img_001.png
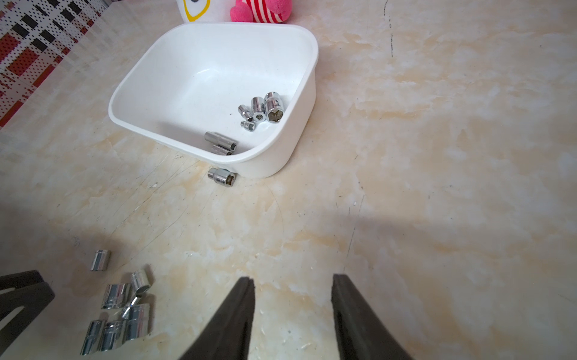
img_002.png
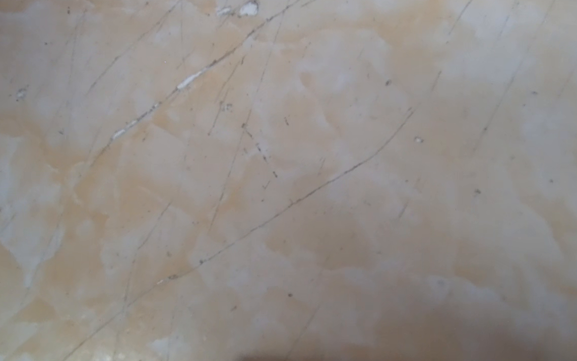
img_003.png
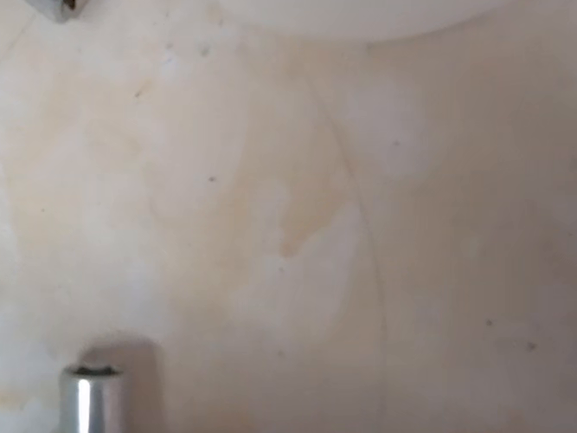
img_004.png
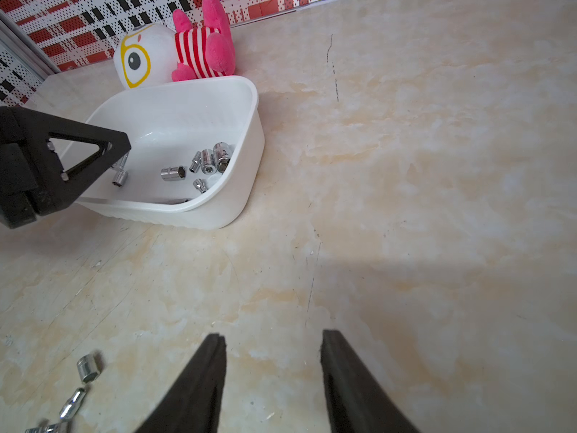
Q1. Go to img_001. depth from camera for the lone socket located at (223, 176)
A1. 9.0 inches

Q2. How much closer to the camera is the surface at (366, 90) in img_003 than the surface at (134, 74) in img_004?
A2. 9.0 inches

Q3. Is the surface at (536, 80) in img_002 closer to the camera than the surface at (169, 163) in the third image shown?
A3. No

